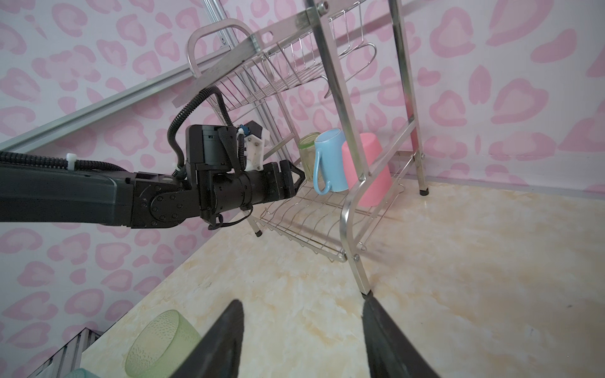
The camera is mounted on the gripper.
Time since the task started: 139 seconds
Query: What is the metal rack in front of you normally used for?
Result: It is normally used for holding or drying dishes such as cups.
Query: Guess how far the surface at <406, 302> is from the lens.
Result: The depth is 0.285 metres.
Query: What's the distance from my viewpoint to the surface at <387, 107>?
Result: I'd say 0.455 metres.
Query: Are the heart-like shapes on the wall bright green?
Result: No, they're pink.
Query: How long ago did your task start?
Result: Your task, as I understand it, started 139 seconds ago.
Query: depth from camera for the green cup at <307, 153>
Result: It's 0.493 metres away.
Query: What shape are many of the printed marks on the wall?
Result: Heart-like shapes
